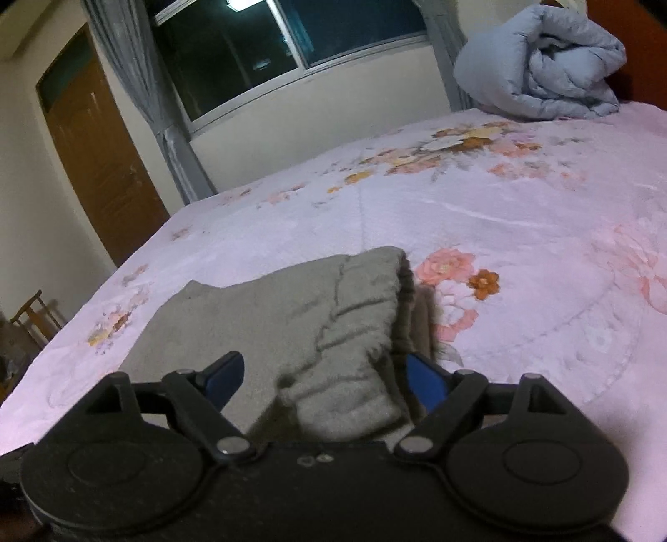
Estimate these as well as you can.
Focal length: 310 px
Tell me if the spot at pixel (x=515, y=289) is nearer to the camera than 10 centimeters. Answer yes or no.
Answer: no
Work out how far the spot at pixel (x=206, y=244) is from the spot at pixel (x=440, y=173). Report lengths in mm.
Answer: roughly 533 millimeters
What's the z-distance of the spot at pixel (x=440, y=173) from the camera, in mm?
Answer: roughly 486 millimeters
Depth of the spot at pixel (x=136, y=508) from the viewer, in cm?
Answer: roughly 3.4 centimeters
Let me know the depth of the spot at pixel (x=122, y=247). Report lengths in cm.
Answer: roughly 210.7 centimeters
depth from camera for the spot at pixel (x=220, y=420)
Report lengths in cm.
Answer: roughly 6.6 centimeters
